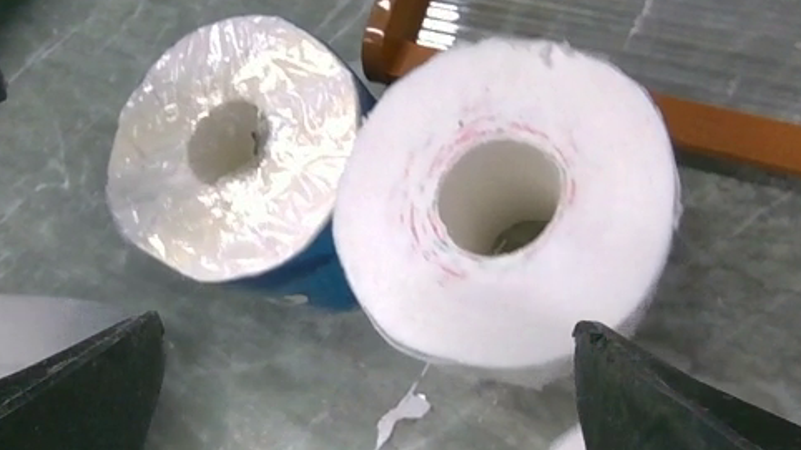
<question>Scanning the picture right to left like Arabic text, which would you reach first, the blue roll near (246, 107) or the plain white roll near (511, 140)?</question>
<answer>the plain white roll</answer>
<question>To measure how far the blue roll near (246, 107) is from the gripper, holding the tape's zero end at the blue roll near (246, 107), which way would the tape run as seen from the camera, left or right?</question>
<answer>right</answer>
